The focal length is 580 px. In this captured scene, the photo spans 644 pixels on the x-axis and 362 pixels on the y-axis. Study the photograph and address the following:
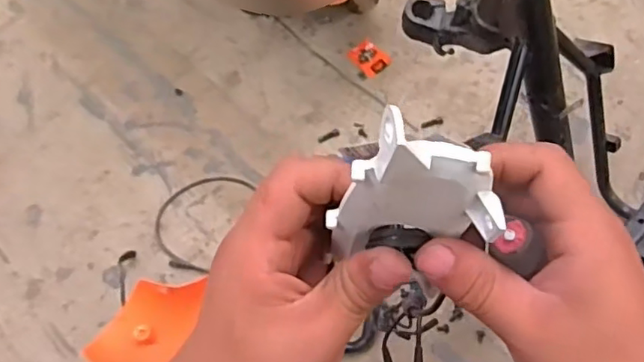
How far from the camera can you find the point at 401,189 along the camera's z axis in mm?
207

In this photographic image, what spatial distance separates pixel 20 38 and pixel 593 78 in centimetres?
109.1

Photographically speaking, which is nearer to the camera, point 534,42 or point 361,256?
point 361,256

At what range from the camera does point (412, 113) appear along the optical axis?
0.993 m

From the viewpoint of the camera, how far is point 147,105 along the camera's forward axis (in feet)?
3.652

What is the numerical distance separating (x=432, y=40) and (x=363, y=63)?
390 millimetres

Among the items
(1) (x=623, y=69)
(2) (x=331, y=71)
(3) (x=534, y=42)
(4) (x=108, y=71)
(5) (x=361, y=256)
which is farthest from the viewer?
(4) (x=108, y=71)

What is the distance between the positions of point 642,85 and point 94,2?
105.6 cm

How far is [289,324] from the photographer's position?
0.793 feet

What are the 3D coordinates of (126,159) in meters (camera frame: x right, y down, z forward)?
(-0.312, -0.032, 1.063)

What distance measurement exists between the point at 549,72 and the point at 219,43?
69.8cm

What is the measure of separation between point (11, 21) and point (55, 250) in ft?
1.800

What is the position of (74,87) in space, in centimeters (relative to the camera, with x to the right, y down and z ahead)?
(-43.2, -16.6, 119.1)

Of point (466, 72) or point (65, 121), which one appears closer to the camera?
point (466, 72)

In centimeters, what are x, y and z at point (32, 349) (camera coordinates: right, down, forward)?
(-40.6, 24.8, 93.0)

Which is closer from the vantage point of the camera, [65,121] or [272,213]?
[272,213]

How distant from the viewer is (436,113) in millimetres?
978

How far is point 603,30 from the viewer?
3.184ft

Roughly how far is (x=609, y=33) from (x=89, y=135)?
924mm

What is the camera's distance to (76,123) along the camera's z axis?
114.5cm

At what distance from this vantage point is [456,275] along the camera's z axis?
0.747ft

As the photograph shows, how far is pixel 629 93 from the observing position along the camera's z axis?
0.893 meters

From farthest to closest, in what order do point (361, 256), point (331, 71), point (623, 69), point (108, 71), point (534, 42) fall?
point (108, 71) > point (331, 71) > point (623, 69) > point (534, 42) > point (361, 256)
